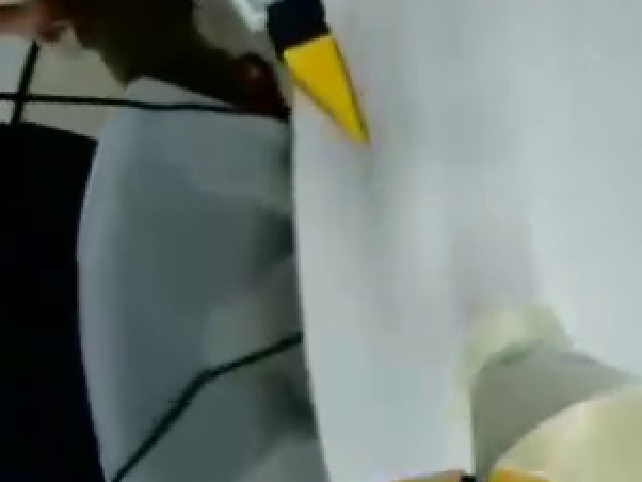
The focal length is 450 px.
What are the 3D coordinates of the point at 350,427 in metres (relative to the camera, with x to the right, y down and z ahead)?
(0.019, 0.160, 0.368)

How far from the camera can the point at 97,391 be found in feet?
0.950

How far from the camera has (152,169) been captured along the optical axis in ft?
1.090

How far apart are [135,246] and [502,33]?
362 millimetres

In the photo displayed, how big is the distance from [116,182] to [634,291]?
419mm

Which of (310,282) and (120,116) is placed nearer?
(120,116)

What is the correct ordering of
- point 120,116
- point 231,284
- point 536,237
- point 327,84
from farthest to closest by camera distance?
point 231,284, point 536,237, point 120,116, point 327,84

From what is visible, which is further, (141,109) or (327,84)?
(141,109)

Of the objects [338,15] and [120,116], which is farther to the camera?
[338,15]

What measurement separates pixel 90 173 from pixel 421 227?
268 millimetres

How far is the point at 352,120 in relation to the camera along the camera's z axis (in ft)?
0.619

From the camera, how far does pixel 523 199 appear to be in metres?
0.344

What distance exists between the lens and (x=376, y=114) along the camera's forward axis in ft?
1.287

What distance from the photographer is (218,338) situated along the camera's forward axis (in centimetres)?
37.3

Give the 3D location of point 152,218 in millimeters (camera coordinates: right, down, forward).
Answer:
(-132, -18, 333)

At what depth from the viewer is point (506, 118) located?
35.6 cm

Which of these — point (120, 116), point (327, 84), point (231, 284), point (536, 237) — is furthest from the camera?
point (231, 284)

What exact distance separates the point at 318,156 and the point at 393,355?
0.607 ft

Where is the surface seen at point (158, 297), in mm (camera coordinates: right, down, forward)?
(-129, 40, 336)

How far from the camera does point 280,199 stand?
16.91 inches

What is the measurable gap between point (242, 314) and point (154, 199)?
0.415 feet

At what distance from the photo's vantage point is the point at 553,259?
331 mm

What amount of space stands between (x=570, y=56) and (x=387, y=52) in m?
0.171
